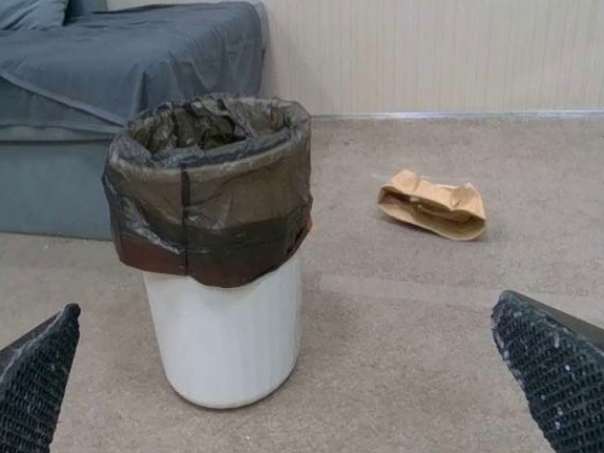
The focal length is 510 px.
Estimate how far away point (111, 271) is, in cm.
99.2
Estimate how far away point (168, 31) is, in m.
1.140
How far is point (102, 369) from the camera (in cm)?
75.5
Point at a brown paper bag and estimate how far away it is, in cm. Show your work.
Position in the image: (433, 203)
Endpoints: (378, 193), (485, 217)
Size in pixels = √((485 - 378)² + (217 - 193)²) = 110 px
Real size ≈ 20.6 cm
Depth = focal length × real size / size in pixels = 510 × 20.6 / 110 = 95.5 cm
